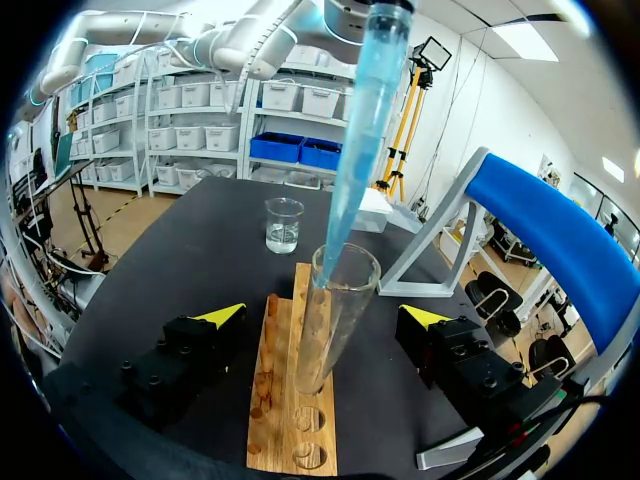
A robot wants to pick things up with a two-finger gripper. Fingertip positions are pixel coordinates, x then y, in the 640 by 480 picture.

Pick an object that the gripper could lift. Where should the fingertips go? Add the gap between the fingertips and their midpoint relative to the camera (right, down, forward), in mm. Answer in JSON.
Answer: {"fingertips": [[258, 218], [307, 224]], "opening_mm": 86, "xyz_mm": [-73, -22, 363]}

